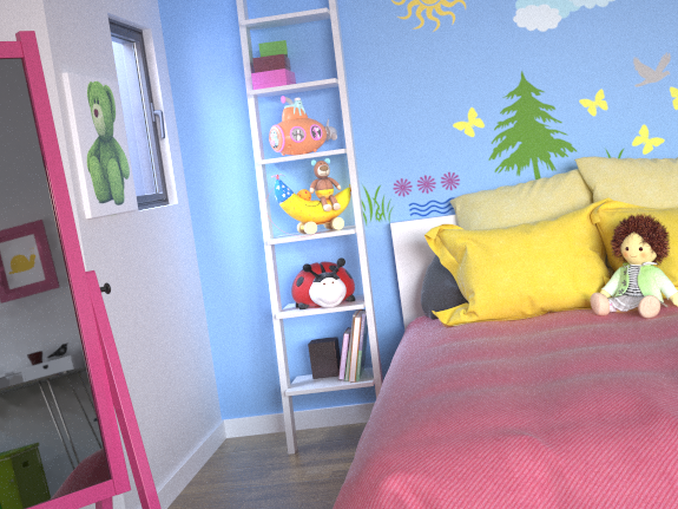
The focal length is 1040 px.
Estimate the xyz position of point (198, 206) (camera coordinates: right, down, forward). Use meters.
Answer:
(-0.58, -0.20, 4.33)

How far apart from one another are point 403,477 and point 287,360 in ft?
6.34

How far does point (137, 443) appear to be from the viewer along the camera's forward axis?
2.55m

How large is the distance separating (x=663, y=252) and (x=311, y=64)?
1643mm

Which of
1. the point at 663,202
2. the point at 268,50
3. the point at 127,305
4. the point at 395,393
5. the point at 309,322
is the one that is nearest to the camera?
the point at 395,393

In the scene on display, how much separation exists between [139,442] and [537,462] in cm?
98

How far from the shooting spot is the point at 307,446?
4.08 meters

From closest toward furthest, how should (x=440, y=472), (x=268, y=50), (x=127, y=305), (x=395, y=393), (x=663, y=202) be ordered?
(x=440, y=472) → (x=395, y=393) → (x=127, y=305) → (x=663, y=202) → (x=268, y=50)

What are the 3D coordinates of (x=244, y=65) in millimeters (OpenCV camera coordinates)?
(-368, -738, 4106)

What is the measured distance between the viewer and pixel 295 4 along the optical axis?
4195 mm

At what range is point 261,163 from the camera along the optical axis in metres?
4.01

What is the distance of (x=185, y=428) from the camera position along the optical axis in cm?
391

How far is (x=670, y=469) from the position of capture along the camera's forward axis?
2084mm

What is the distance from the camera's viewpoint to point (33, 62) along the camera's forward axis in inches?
100

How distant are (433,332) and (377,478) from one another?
4.69 feet

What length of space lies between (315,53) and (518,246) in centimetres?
125

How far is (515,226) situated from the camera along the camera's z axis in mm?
3632

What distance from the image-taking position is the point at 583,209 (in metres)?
3.58

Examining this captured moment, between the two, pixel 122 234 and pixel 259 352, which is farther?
pixel 259 352

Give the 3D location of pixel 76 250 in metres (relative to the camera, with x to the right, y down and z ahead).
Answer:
(-0.64, -0.01, 2.56)

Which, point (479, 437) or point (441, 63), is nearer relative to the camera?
point (479, 437)

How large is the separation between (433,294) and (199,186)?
111 cm

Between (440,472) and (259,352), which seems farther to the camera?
(259,352)
